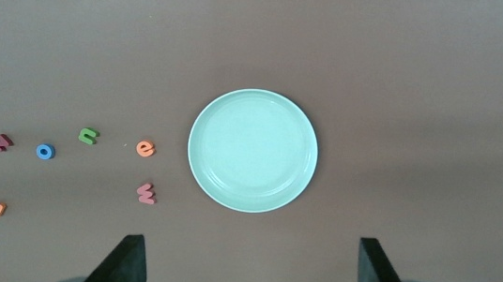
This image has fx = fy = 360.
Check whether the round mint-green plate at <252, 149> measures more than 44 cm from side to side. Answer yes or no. No
